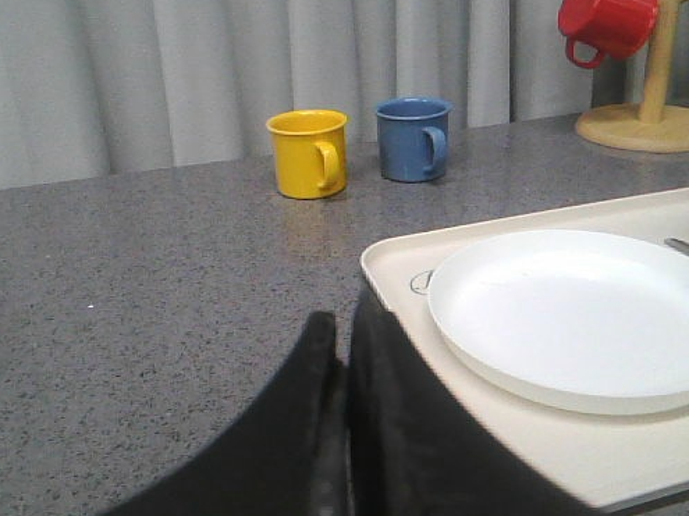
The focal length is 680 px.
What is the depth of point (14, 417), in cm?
36.9
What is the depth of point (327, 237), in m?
0.563
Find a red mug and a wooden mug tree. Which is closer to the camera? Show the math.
Red mug: pixel (607, 13), depth: about 67.1 cm
Wooden mug tree: pixel (647, 127), depth: about 75.0 cm
Comparison: 67.1 < 75.0
Answer: red mug
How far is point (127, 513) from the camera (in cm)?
5.8
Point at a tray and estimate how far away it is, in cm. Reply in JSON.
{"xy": [615, 463], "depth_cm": 31.4}
